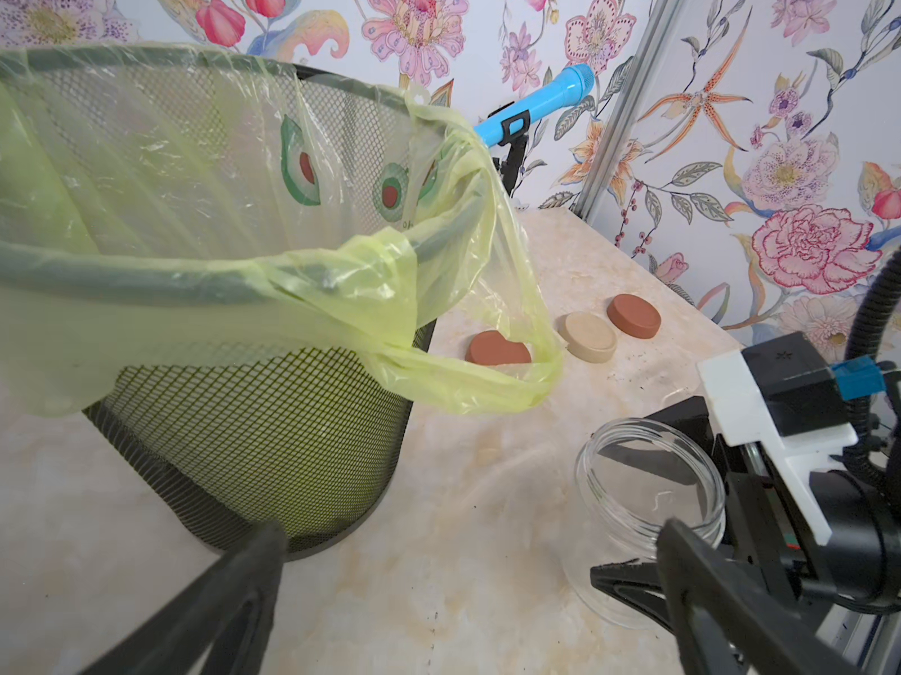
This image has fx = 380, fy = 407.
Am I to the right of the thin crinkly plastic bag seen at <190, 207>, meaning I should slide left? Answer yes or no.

yes

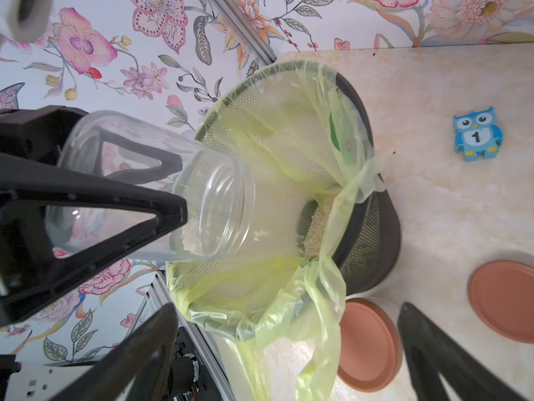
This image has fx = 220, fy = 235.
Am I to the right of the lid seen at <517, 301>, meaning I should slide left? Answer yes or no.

no

